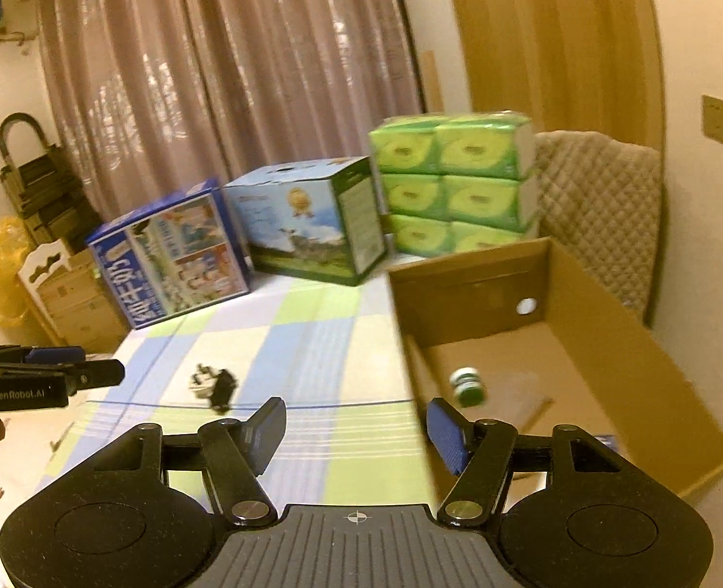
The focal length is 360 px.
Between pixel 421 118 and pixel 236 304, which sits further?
pixel 236 304

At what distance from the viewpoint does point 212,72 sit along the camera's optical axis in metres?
1.226

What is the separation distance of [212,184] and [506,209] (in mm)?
504

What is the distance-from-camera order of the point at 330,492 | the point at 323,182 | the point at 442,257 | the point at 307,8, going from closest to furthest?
the point at 330,492
the point at 442,257
the point at 323,182
the point at 307,8

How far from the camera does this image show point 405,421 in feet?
1.263

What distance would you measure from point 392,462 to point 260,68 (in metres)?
1.553

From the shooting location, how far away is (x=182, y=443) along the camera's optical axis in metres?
0.079

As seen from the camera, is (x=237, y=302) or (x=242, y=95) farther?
(x=242, y=95)

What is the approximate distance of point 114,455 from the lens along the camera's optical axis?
0.064 metres

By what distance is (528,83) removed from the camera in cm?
58.1

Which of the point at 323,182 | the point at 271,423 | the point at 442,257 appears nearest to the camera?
the point at 271,423

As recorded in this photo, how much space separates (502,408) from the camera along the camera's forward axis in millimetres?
365

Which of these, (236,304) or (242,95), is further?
(242,95)

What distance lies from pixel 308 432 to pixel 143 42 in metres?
1.799

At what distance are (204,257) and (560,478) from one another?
2.213 feet

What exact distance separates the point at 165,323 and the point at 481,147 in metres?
0.666

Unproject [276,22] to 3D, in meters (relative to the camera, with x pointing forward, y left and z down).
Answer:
(1.178, 0.345, -1.140)

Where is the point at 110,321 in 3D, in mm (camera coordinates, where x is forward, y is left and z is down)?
(1130, 944, 88)

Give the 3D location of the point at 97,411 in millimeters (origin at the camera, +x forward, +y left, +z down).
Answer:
(483, 456, 195)

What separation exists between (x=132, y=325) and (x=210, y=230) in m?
0.285

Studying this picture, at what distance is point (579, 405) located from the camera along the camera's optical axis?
33.9 centimetres

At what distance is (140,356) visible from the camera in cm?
59.6

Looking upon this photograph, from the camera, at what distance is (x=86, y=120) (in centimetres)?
135.7
